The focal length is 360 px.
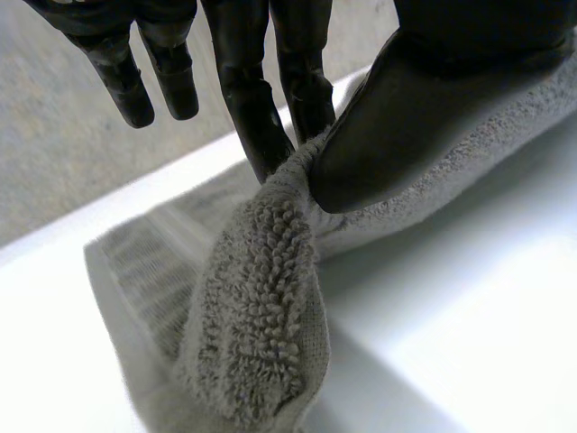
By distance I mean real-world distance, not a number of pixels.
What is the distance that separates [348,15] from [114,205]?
61.2cm

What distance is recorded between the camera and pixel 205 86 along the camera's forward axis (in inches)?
25.78

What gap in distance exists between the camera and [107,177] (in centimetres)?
62.0

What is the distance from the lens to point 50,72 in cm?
54.0

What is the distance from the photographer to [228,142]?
665 mm

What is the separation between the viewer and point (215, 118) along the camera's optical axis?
2.233 feet

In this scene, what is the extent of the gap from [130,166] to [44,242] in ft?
0.60

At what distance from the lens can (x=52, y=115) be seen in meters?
0.56

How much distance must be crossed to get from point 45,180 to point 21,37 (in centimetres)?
21.2

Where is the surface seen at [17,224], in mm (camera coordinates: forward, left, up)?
(575, 446, -8)

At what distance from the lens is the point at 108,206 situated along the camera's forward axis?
581 millimetres

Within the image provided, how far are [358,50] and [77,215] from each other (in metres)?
0.66

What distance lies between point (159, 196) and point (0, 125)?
25.5cm

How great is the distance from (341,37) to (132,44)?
42.7 cm

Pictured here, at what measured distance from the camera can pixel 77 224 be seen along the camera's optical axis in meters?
0.56

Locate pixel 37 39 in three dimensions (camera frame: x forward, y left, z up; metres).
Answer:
(0.522, 0.375, 0.268)

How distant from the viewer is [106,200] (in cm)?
60.4

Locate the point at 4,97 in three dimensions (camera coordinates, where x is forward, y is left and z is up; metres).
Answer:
(0.524, 0.424, 0.182)
